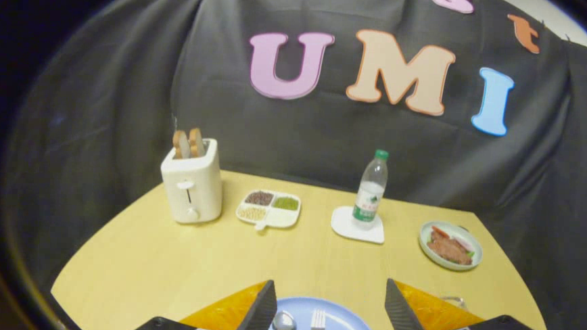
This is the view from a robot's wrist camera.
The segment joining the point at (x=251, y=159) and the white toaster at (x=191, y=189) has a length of 40.1 cm.
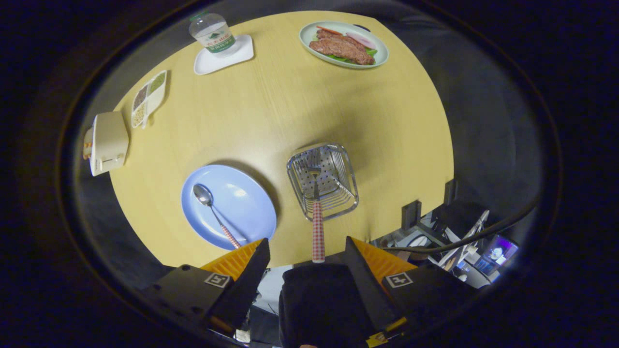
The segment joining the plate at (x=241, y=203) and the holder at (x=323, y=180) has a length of 16.7 cm.
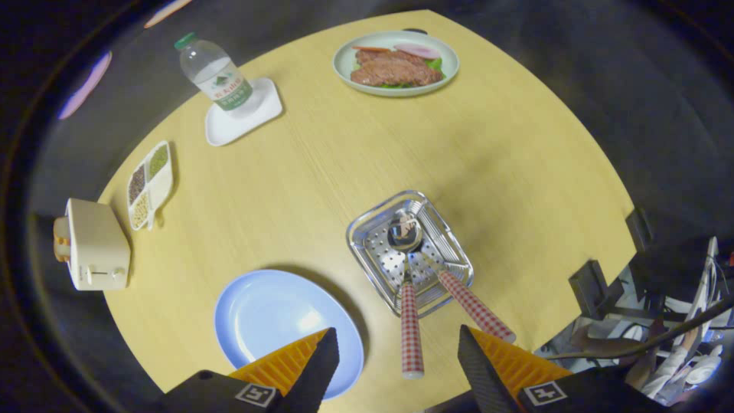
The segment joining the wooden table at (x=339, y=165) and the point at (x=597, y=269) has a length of 41.0 cm.
